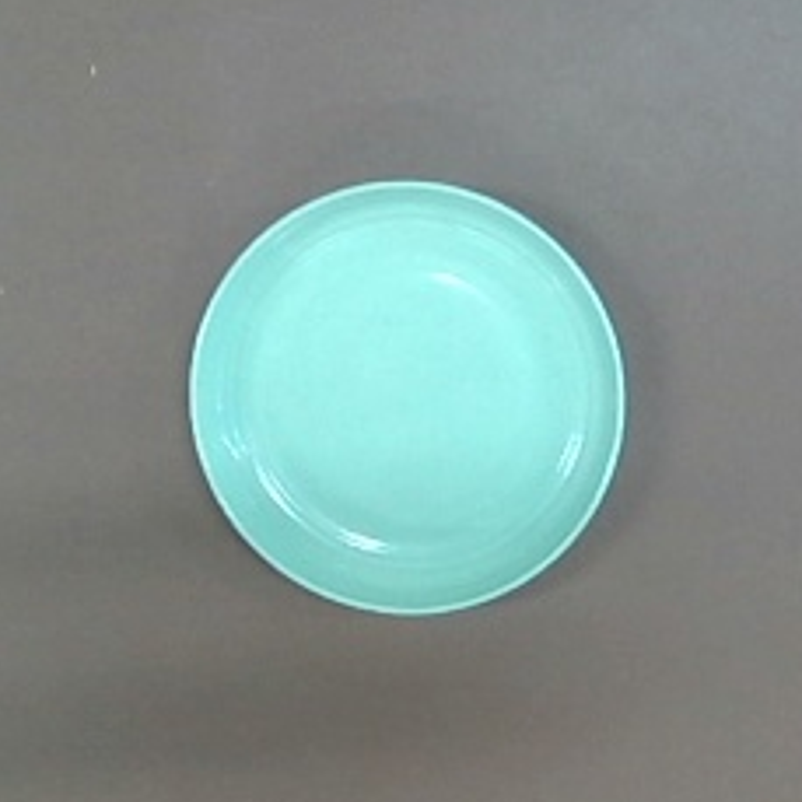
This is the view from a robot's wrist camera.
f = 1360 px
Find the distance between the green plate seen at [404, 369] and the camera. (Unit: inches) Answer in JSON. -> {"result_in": 25.0}
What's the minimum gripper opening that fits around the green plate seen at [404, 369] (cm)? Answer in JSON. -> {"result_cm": 19.8}
